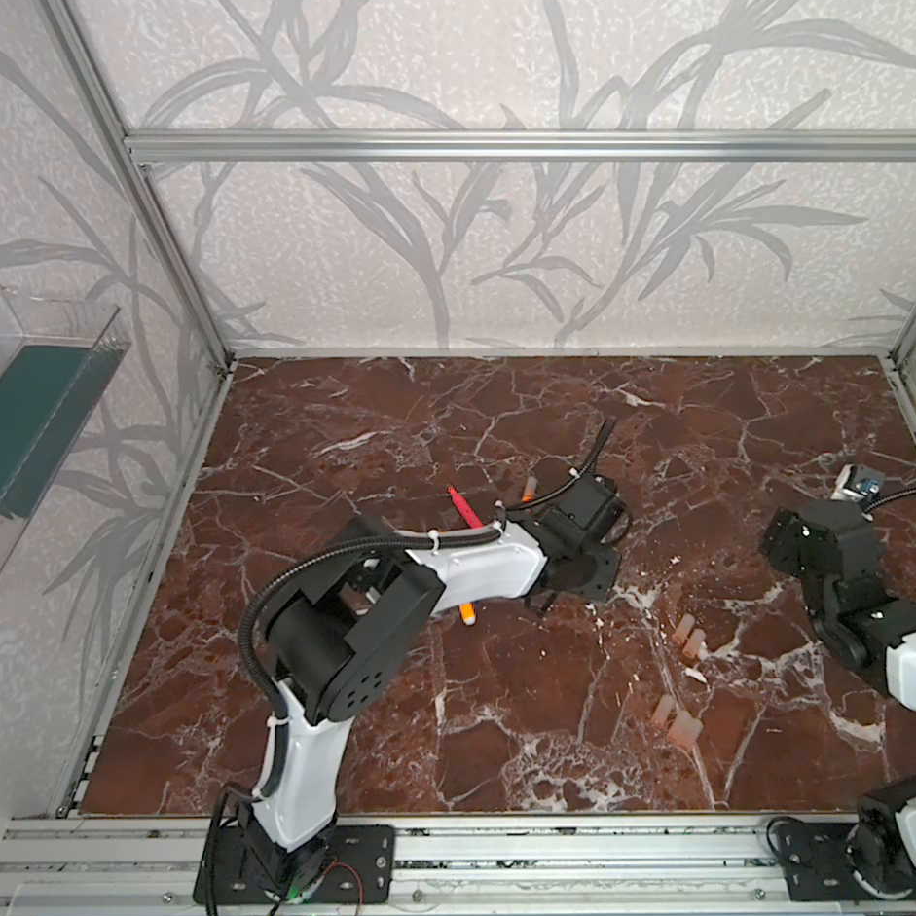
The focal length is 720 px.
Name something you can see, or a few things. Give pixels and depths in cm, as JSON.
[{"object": "aluminium base rail", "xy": [370, 892], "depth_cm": 73.2}, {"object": "aluminium frame horizontal bar", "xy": [140, 146], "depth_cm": 95.4}]
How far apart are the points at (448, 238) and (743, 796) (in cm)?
84.6
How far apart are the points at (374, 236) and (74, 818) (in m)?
0.83
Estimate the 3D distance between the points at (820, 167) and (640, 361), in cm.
40.2
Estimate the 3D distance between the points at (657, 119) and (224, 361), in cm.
82.1
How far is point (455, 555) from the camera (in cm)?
58.8
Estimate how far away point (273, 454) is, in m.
1.11
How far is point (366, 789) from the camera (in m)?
0.80
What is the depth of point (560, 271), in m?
1.16
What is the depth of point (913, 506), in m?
1.05
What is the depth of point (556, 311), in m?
1.22
